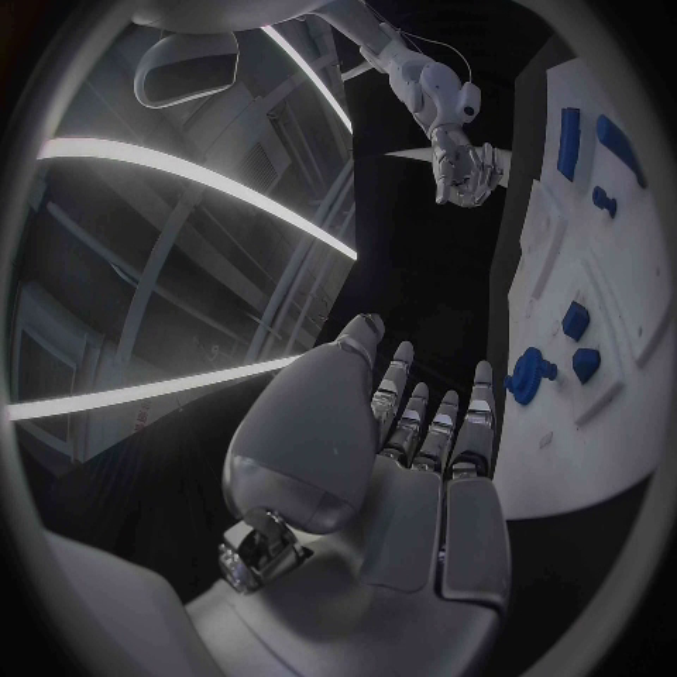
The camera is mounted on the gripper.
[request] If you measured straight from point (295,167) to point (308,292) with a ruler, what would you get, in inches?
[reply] about 61.2 in
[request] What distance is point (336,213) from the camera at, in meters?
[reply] about 2.705 m
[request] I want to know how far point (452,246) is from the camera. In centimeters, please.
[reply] about 118.1 cm
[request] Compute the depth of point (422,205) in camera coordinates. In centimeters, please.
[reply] about 114.3 cm
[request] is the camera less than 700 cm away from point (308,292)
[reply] yes
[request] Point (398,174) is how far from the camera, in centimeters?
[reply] about 110.7 cm
